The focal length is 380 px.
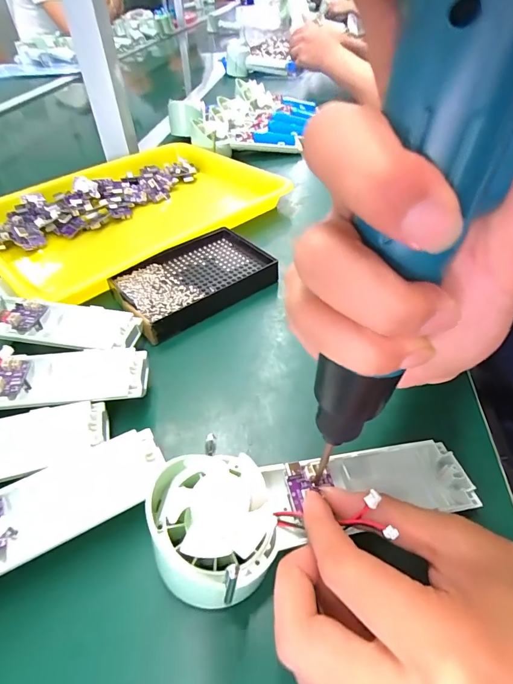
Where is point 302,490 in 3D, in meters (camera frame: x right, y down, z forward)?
(0.025, 0.079, 0.201)

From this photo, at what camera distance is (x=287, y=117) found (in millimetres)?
651

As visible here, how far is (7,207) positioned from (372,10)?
1.619 ft

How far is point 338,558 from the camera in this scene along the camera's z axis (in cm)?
15.0

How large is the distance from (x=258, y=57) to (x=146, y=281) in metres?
1.032

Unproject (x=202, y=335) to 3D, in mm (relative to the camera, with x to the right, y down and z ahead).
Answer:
(-45, -5, 317)

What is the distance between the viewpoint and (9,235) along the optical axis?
16.23 inches

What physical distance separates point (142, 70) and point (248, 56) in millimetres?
740

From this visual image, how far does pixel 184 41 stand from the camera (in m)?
1.739

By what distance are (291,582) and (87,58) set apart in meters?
0.704

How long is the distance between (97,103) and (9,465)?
2.031 ft

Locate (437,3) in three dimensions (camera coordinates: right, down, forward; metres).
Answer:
(0.041, -0.077, 0.085)

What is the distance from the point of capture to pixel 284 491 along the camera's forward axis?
0.207m

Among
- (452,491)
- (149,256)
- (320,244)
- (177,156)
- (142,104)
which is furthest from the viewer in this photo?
(142,104)

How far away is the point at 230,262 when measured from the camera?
37.6 cm

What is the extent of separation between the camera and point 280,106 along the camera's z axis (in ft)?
2.295

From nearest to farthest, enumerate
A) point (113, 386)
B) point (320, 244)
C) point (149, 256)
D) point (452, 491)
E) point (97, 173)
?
1. point (320, 244)
2. point (452, 491)
3. point (113, 386)
4. point (149, 256)
5. point (97, 173)

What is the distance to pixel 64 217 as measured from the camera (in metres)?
0.429

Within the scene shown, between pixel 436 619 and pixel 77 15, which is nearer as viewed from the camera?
pixel 436 619

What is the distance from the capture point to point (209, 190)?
0.528 metres

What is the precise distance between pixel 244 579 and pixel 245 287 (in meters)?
0.237

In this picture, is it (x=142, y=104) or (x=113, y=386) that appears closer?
(x=113, y=386)
